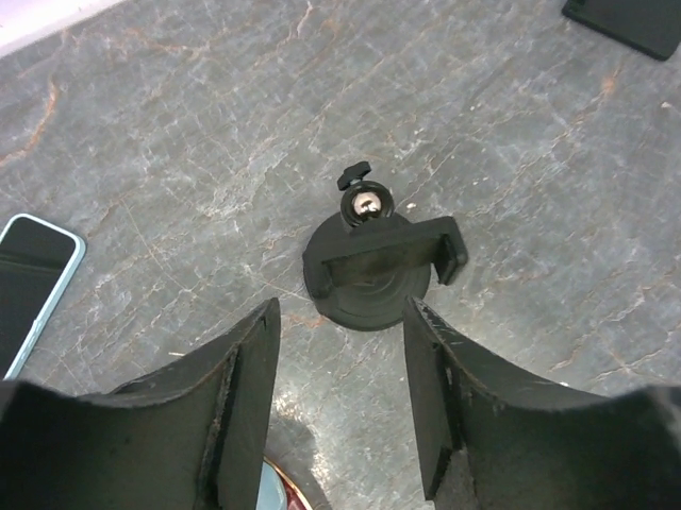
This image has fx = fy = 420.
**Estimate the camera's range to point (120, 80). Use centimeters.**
Its depth is about 42.7 centimeters.

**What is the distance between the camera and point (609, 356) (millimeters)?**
It's roughly 354 millimeters from the lens.

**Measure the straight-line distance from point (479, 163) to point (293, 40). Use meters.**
Somewhere around 0.228 meters.

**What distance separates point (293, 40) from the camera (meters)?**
0.428 meters, roughly.

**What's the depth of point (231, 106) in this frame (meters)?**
It's roughly 0.416 meters from the lens.

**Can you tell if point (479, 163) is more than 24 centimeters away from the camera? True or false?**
True

